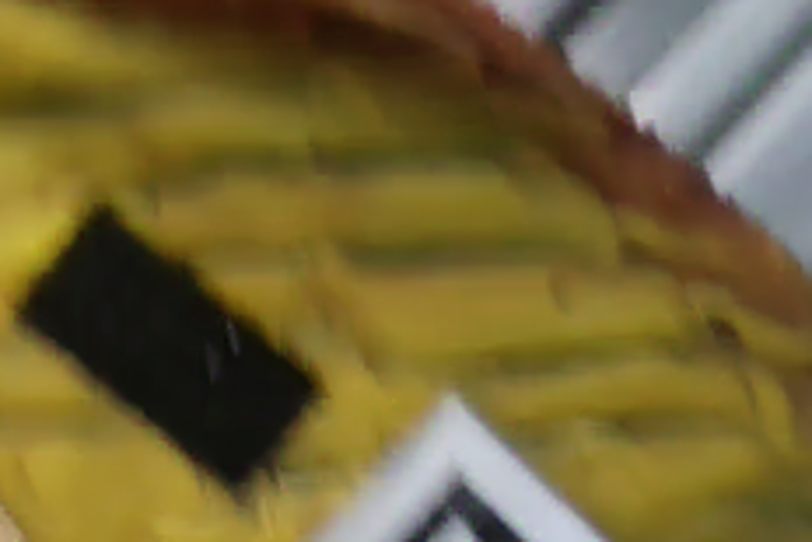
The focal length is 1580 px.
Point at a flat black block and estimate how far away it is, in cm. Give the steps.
Location: (166, 340)
Edge pixels: (55, 256), (285, 439)
Span in the image = √((285 - 55)² + (439 - 256)²) = 294 px
True span ≈ 6.3 cm
Distance from the camera = focal length · true span / span in the image = 1580 · 6.3 / 294 = 33.9 cm
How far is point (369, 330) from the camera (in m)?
0.34
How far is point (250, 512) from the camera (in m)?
0.34
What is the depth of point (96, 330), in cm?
33.8
